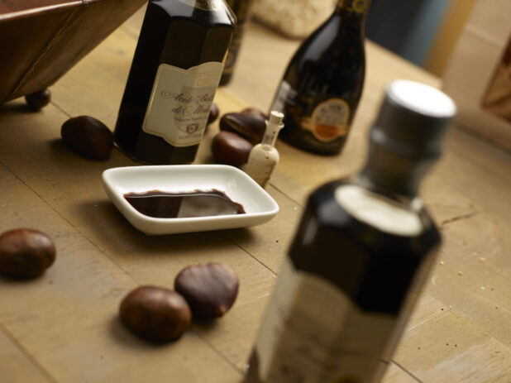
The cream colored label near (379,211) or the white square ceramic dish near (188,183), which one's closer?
the cream colored label
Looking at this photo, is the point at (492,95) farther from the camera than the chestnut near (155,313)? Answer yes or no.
yes
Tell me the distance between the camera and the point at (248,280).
474 mm
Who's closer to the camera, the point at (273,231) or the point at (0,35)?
the point at (0,35)
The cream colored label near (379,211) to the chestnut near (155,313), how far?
110 mm
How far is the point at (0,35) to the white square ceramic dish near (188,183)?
133 mm
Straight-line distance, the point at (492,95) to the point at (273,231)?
326 mm
